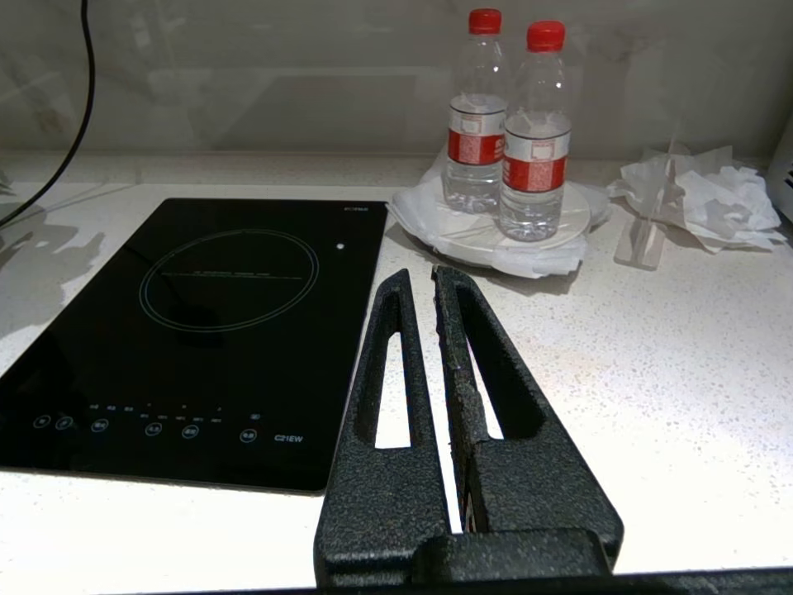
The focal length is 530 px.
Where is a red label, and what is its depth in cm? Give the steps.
Location: (535, 176)
Edges: (503, 175), (564, 174)
Size in the image = sqrt((564 - 503)^2 + (175 - 174)^2) = 61 px
Real size ≈ 5.7 cm
Depth = focal length * real size / size in the image = 530 * 5.7 / 61 = 49.5 cm
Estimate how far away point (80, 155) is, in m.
0.752
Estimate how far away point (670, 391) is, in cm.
42.1
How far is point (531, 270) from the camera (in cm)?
50.1
